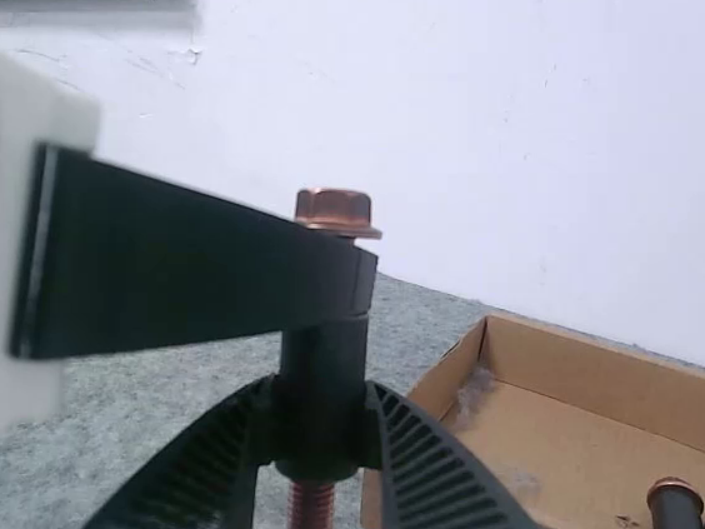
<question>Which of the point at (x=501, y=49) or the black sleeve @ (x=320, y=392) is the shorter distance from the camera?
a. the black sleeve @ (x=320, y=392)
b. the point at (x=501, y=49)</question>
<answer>a</answer>
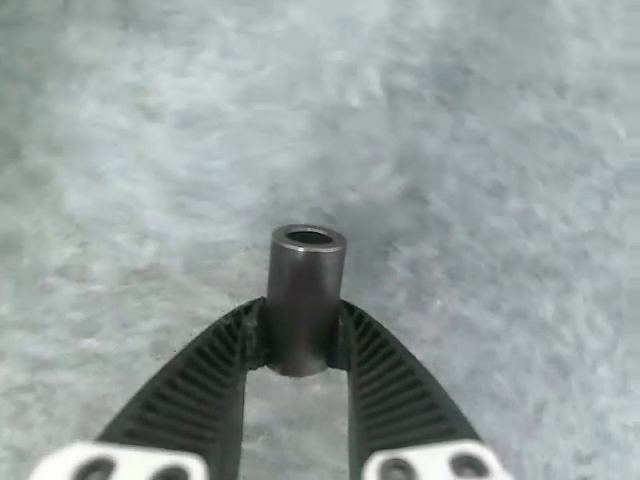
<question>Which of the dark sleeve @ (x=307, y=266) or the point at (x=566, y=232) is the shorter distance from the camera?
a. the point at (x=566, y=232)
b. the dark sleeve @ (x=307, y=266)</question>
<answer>b</answer>
